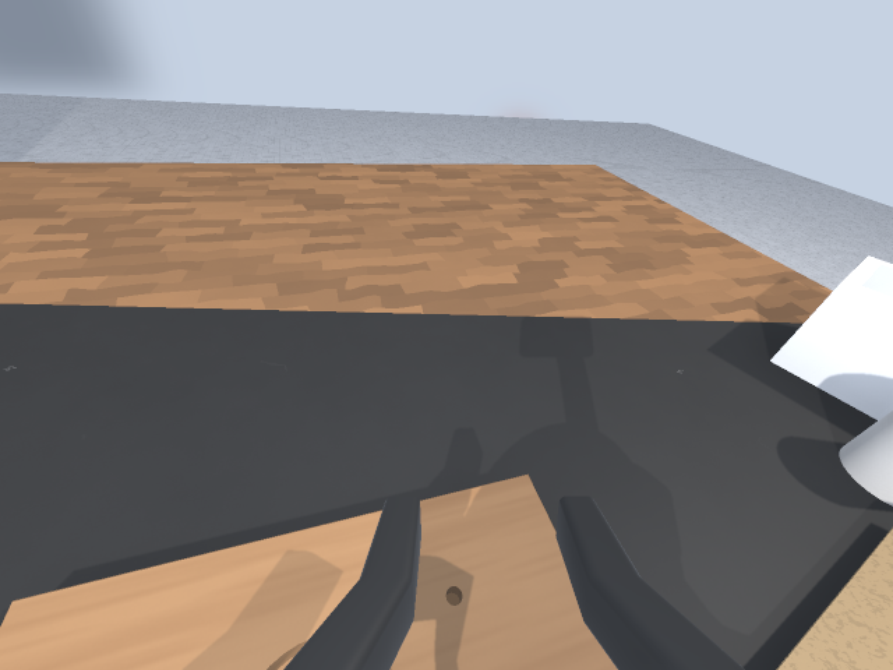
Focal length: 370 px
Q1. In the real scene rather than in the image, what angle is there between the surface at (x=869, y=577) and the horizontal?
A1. 35°

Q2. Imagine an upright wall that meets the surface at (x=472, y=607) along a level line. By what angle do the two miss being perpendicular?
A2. 0°

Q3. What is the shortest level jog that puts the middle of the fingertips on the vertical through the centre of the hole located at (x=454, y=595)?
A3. 1.0cm

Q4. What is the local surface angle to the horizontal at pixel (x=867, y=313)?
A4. 90°

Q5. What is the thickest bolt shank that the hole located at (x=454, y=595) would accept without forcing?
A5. 0.5cm

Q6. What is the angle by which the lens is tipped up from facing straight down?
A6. 50°

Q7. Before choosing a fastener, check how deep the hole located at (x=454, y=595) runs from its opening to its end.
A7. 0.7cm

